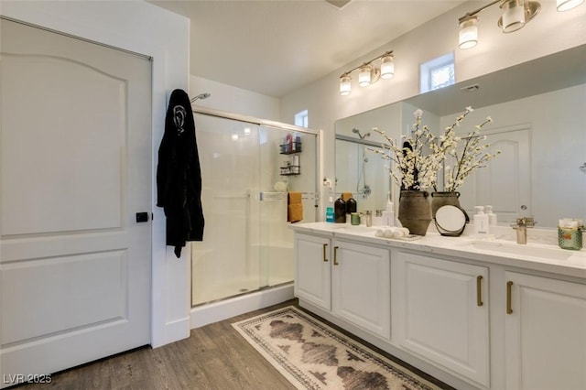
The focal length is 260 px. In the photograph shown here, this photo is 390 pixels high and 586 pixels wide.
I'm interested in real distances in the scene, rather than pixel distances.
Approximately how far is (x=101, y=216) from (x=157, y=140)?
648mm

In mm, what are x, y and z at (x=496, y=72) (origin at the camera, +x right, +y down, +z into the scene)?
(1367, -820, 1734)

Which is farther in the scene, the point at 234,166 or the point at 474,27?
the point at 234,166

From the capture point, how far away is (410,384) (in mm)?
1513

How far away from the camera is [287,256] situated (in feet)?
9.87

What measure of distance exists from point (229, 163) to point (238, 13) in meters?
1.29

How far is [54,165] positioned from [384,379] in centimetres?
241

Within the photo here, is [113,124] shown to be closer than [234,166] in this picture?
Yes

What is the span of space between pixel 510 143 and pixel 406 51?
3.71 ft

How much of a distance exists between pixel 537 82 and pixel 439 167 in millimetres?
719

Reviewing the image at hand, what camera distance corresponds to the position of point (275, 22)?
2.13 meters

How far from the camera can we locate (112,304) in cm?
177

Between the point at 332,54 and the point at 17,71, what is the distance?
7.77 ft

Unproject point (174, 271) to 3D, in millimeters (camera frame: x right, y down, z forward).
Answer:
(-916, 591, 1997)

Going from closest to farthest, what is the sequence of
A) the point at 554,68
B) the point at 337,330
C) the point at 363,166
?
1. the point at 554,68
2. the point at 337,330
3. the point at 363,166

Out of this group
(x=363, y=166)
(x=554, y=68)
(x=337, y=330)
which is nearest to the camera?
(x=554, y=68)

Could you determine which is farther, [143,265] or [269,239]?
[269,239]

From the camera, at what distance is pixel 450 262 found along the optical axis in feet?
4.69

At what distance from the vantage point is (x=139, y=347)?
188 cm

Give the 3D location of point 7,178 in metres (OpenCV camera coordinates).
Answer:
(-1.64, -0.10, 1.49)

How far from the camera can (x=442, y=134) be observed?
196 centimetres

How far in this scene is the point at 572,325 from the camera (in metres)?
1.07

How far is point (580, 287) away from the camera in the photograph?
1052 mm
